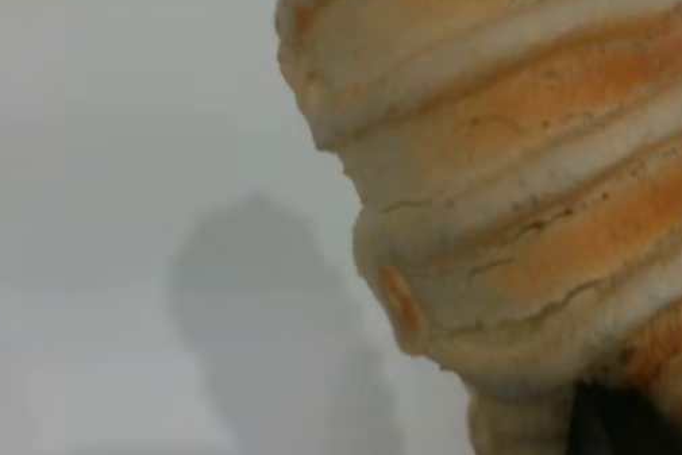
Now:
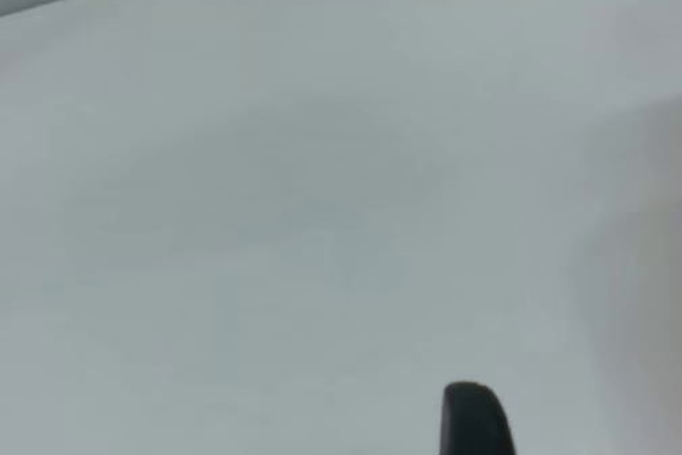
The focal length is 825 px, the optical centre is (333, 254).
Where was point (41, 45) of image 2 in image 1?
out of view
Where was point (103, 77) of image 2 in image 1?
out of view
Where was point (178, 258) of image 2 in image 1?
out of view
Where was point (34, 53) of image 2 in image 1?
out of view
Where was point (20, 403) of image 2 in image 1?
out of view
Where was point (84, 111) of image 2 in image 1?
out of view
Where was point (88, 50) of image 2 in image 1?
out of view
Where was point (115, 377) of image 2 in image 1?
out of view
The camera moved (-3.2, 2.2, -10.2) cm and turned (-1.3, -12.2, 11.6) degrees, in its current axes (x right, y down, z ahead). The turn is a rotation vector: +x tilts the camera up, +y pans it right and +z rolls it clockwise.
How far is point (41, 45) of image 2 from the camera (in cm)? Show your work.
Same point in image 1: out of view, so can't triangulate
Estimated depth ~ 48.9 cm
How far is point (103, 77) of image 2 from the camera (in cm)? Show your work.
Same point in image 1: out of view, so can't triangulate
Estimated depth ~ 47.8 cm
